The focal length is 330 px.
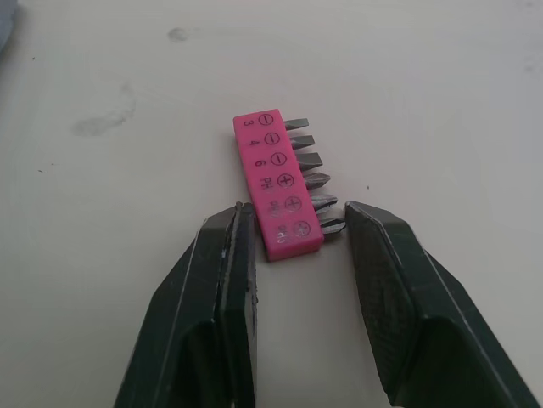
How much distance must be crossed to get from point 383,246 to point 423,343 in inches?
0.79

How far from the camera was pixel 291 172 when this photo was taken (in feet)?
0.339

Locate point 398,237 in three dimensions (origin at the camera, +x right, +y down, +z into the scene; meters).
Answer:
(0.027, 0.007, 0.070)

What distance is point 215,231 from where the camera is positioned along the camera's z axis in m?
0.076

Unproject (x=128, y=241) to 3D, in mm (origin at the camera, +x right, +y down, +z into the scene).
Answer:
(-44, 11, 102)

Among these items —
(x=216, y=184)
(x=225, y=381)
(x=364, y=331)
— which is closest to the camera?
(x=225, y=381)

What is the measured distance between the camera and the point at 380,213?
86 millimetres

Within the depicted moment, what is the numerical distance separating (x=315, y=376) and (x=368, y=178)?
65 mm

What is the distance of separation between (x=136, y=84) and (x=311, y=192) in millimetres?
87

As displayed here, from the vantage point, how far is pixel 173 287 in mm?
62

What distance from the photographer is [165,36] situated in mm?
153

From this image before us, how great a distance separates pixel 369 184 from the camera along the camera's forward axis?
11.3 cm

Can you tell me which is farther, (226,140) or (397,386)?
(226,140)

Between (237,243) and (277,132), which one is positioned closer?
(237,243)

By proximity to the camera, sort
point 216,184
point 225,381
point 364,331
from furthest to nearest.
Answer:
point 216,184
point 364,331
point 225,381

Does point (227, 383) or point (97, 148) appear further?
point (97, 148)

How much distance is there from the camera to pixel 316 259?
10.0 centimetres

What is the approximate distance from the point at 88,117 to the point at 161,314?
102 mm

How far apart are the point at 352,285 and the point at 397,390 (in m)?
0.035

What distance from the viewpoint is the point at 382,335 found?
69mm

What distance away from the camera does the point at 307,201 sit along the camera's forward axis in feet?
0.327

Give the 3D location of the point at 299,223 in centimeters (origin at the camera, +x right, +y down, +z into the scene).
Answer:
(0.8, 0.5, 9.7)
